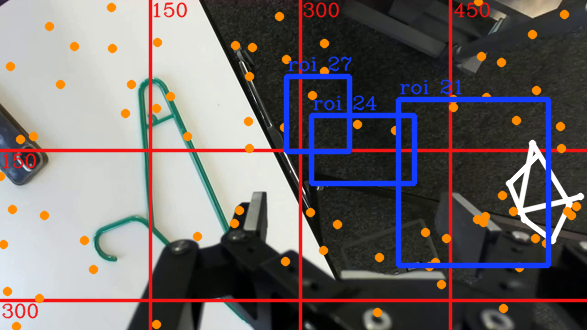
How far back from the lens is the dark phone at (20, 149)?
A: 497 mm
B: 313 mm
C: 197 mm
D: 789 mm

A

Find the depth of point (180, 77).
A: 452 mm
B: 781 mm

A

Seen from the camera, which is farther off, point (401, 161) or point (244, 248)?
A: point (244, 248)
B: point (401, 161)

B

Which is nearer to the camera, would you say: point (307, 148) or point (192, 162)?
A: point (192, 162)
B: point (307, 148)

A

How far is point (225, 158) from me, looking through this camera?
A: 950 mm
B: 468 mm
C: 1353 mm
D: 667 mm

B

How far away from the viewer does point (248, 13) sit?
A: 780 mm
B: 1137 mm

B

